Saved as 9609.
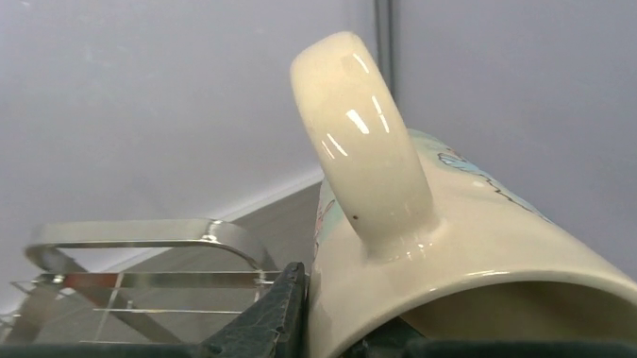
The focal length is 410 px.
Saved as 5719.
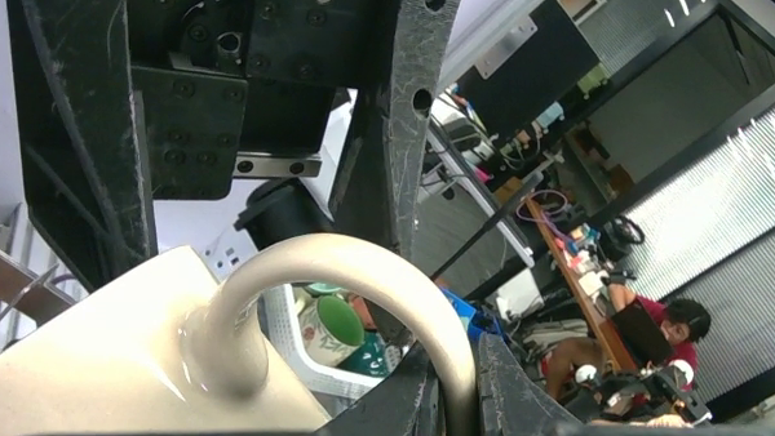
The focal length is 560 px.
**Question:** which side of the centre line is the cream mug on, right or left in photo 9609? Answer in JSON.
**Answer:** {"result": "right"}

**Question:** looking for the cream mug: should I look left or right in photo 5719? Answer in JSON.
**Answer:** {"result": "left"}

